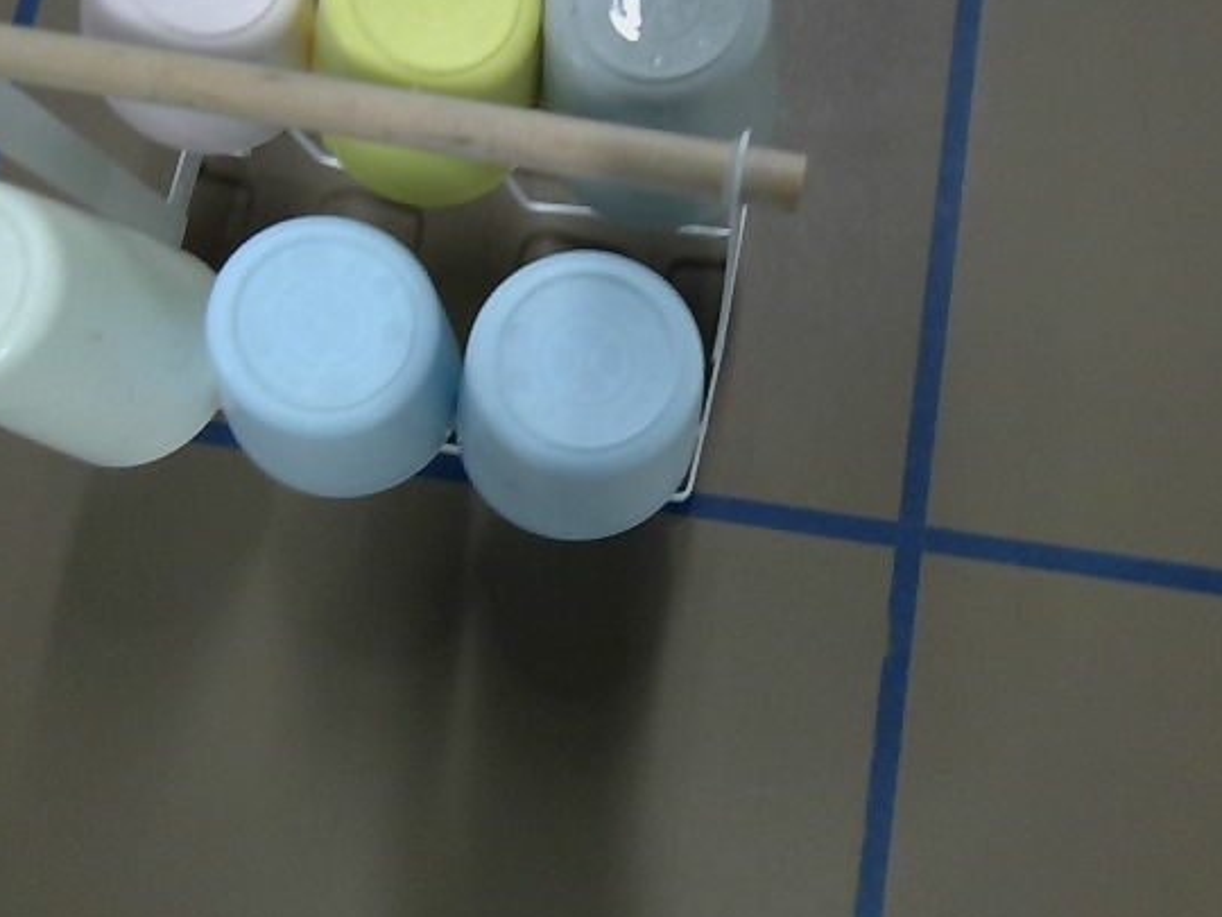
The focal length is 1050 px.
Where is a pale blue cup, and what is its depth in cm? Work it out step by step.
Position in the image: (331, 340)
Edges: (217, 386), (449, 325)
Size in the image = √((449 − 217)² + (386 − 325)²) = 240 px
Physical size ≈ 5.9 cm
Distance = focal length × physical size / size in the image = 1050 × 5.9 / 240 = 25.8 cm
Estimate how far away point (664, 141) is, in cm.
24.1
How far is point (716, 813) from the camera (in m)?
0.382
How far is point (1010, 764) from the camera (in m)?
0.378
